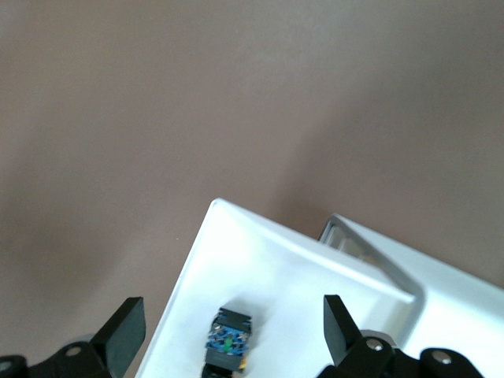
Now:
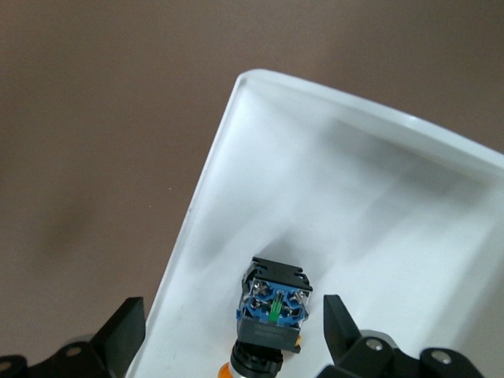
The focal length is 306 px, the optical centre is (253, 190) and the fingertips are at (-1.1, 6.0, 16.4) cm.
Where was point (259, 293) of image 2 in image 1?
[218, 332]
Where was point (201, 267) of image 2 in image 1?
[185, 311]
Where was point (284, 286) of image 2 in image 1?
[234, 329]
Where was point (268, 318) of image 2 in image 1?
[222, 349]
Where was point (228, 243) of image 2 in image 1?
[204, 298]
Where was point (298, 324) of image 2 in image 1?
[242, 353]
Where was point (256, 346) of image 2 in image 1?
[217, 367]
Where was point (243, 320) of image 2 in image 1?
[207, 349]
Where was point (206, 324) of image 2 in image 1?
[188, 350]
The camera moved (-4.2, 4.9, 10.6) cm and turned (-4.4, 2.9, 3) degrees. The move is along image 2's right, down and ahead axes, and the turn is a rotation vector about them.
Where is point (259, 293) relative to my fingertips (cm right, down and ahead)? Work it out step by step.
Match in image 1: (218, 332)
Lens distortion: small
With the camera's turn undone = (218, 332) rotated by (4.4, -2.9, -3) degrees = (210, 307)
Disparity in x = 210 - 259 = -49 px
Pixels from centre = 210 - 253 = -43 px
Depth = (focal length * move right - pixels from centre * move ahead) / disparity = (306 * (-4.2) - (-43) * 10.6) / (-49) = (-1285.2 - (-455.8)) / (-49) = -829.4 / (-49) = 16.9 cm
Right of the camera = (x - centre x) * depth / focal length = (259 - 253) * 16.9 / 306 = 0.3 cm
Down from the camera = (y - centre y) * depth / focal length = (293 - 190) * 16.9 / 306 = 5.7 cm
From the fingertips = (right, down, depth) - fingertips = (0.3, 5.7, 16.9) - (-1.1, 6.0, 16.4) = (1.4, -0.3, 0.5) cm
If I closed now, would that point be between the fingertips? maybe
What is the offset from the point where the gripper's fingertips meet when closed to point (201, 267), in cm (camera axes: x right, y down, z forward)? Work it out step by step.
Match in image 1: (185, 311)
Lens distortion: small
With the camera's turn undone = (185, 311) rotated by (4.4, -2.9, -3) degrees = (176, 290)
Disparity in x = 176 - 201 = -25 px
Pixels from centre = 176 - 253 = -77 px
Depth = (focal length * move right - pixels from centre * move ahead) / disparity = (306 * (-4.2) - (-77) * 10.6) / (-25) = (-1285.2 - (-816.2)) / (-25) = -469 / (-25) = 18.8 cm
Right of the camera = (x - centre x) * depth / focal length = (201 - 253) * 18.8 / 306 = -3.2 cm
Down from the camera = (y - centre y) * depth / focal length = (267 - 190) * 18.8 / 306 = 4.7 cm
From the fingertips = (right, down, depth) - fingertips = (-3.2, 4.7, 18.8) - (-1.1, 6.0, 16.4) = (-2.1, -1.3, 2.4) cm
If I closed now, would that point be between the fingertips? no
